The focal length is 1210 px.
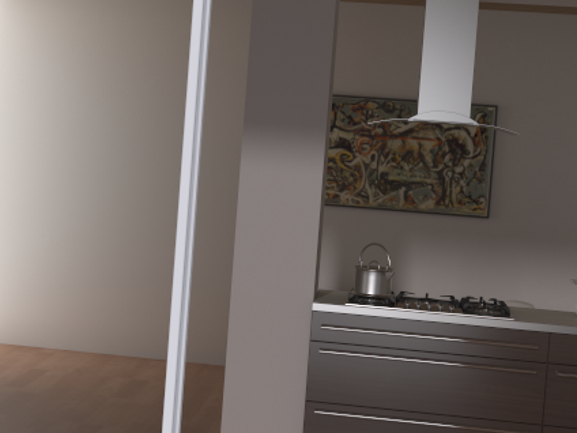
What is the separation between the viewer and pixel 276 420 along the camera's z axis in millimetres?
5883

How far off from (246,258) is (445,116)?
117 cm

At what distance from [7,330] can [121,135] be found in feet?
5.59

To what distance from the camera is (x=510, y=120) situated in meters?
8.62

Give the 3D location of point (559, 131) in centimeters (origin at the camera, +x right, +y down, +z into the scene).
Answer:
(190, -60, 860)

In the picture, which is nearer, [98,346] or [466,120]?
[466,120]

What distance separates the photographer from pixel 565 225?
8.63 metres

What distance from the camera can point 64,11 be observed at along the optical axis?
883 centimetres

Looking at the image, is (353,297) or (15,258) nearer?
(353,297)

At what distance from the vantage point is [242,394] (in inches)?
232

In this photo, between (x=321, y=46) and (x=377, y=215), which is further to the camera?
(x=377, y=215)

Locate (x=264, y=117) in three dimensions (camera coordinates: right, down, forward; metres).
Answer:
(-0.12, -0.48, 5.81)

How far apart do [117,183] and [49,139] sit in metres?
0.61

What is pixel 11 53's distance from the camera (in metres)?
8.88

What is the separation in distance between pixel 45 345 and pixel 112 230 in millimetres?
1000

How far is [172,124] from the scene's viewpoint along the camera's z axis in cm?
881

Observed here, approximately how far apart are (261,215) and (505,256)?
3.30 m

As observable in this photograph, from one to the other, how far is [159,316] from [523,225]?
2699mm

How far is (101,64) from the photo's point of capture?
29.0 feet

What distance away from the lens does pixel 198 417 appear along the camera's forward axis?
23.5 ft

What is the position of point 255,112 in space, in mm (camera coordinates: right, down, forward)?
(-162, -503, 5812)
